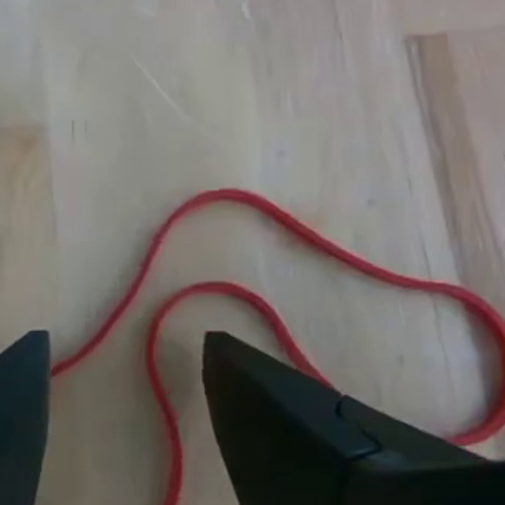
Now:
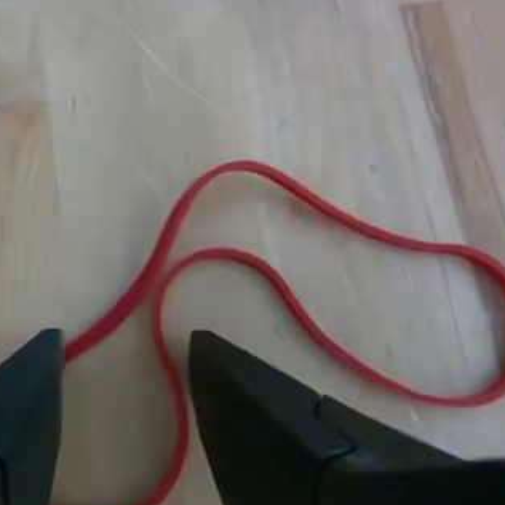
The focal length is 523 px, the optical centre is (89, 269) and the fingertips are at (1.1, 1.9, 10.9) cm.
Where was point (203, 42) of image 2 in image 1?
[204, 71]
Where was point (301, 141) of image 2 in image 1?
[298, 172]
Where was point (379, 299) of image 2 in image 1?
[372, 335]
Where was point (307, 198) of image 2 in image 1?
[301, 231]
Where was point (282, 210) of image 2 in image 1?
[275, 241]
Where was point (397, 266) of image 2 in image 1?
[390, 303]
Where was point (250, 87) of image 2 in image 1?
[249, 116]
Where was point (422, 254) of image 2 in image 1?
[415, 292]
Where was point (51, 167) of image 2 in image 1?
[49, 192]
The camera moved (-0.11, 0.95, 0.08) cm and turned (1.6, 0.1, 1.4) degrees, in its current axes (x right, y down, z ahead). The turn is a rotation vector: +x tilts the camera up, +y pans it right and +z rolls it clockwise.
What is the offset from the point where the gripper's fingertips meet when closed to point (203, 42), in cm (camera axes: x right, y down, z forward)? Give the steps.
Match in image 1: (204, 71)
Lens distortion: small
Without the rotation = (204, 71) rotated by (-1.6, -0.1, -1.4) degrees = (197, 85)
Parallax in y = 85 - 42 = 43 px
Pixels from centre = 85 - 269 = -184 px
Depth = (focal length · move down - pixels from centre · move ahead) / parallax = (523 · 0.95 - (-184) · 0.08) / 43 = (496.85 - (-14.72)) / 43 = 511.57 / 43 = 11.9 cm
Right of the camera = (x - centre x) · depth / focal length = (203 - 89) · 11.9 / 523 = 2.6 cm
Down from the camera = (y - centre y) · depth / focal length = (42 - 269) · 11.9 / 523 = -5.2 cm
Offset = (right, down, depth) - fingertips = (2.6, -5.2, 11.9) - (1.1, 1.9, 10.9) = (1.5, -7.1, 1.0) cm
Would closing now pinch that exact spot? no
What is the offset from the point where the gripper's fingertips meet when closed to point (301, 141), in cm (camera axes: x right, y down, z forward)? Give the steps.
Match in image 1: (298, 172)
Lens distortion: small
Without the rotation = (298, 172) rotated by (-1.6, -0.1, -1.4) degrees = (294, 182)
Parallax in y = 182 - 141 = 41 px
Pixels from centre = 182 - 269 = -87 px
Depth = (focal length · move down - pixels from centre · move ahead) / parallax = (523 · 0.95 - (-87) · 0.08) / 41 = (496.85 - (-6.96)) / 41 = 503.81 / 41 = 12.3 cm
Right of the camera = (x - centre x) · depth / focal length = (301 - 89) · 12.3 / 523 = 5.0 cm
Down from the camera = (y - centre y) · depth / focal length = (141 - 269) · 12.3 / 523 = -3.0 cm
Offset = (right, down, depth) - fingertips = (5.0, -3.0, 12.3) - (1.1, 1.9, 10.9) = (3.9, -4.9, 1.4) cm
Would closing now pinch that exact spot? no
